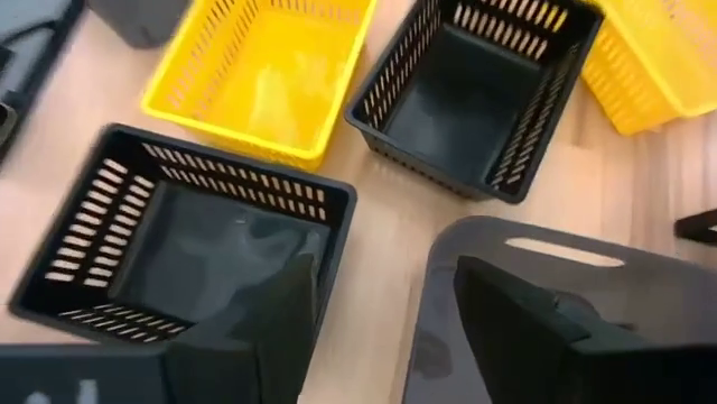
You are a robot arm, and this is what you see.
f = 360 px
So in this frame, is the gripper off to the right or the left of the grey basket @ (538,269)?
=> left
To close up the space between the gripper and the black basket @ (192,253), which way should the gripper move sideways?
=> left
With this view, which vertical direction should the gripper go to avoid bumping into the grey basket @ (538,269)?
=> up
